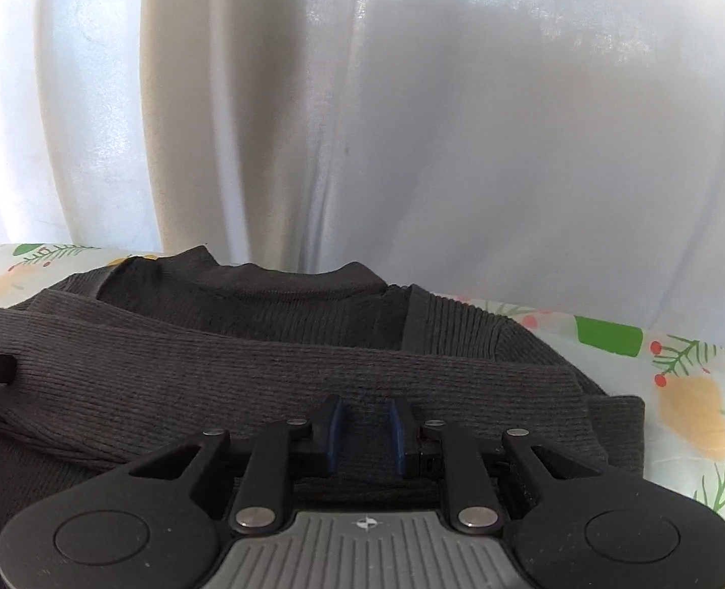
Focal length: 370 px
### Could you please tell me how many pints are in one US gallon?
Eight pints

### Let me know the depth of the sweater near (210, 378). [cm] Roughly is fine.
16 centimetres

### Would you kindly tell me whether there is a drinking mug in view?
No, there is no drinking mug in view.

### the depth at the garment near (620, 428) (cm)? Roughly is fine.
15 centimetres

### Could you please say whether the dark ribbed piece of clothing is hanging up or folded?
It is lying folded.

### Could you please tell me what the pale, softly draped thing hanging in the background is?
A curtain

